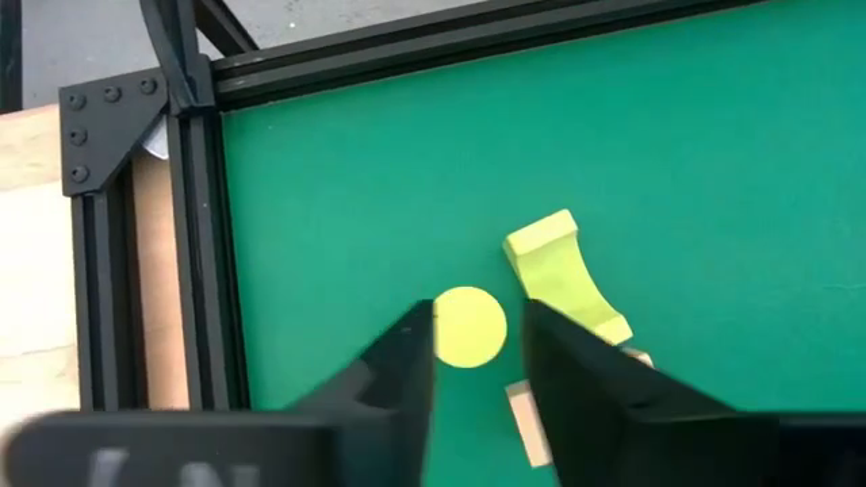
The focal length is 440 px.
distance left right from fingers to the yellow arched block at (543, 250), in cm? Answer in JSON. Use signs: + is right.
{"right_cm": 3.6}
Suppose you drive the end effector forward by 3 cm. Would you still come up short of the yellow arched block at (543, 250)? Answer in JSON.
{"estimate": true}
